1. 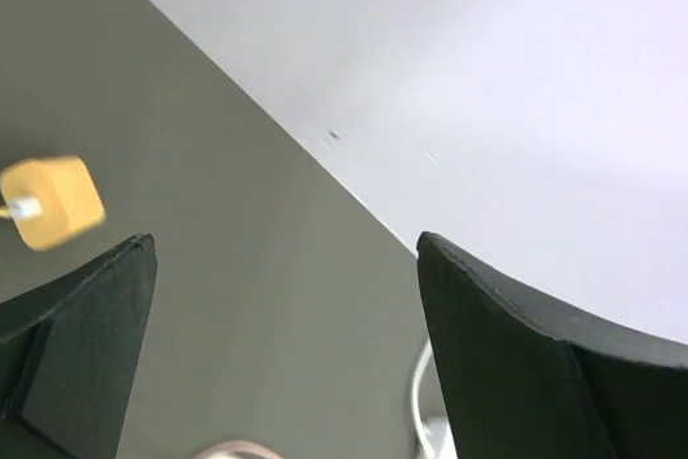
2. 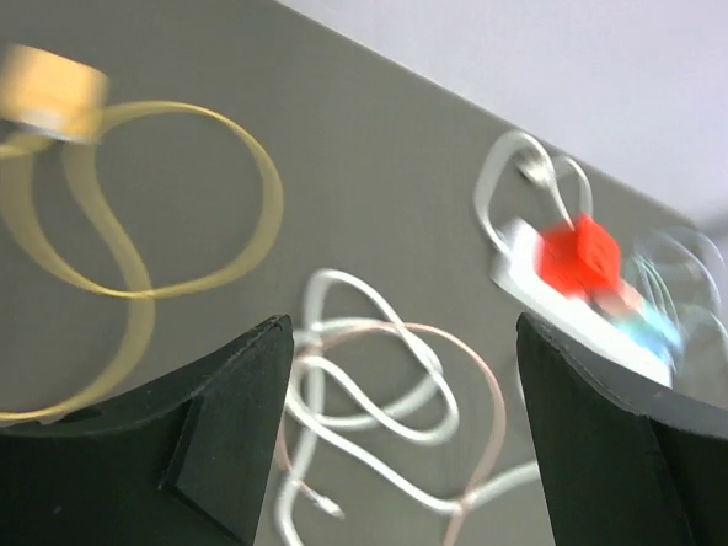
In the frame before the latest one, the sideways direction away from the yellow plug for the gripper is right.
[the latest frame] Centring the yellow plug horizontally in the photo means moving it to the right.
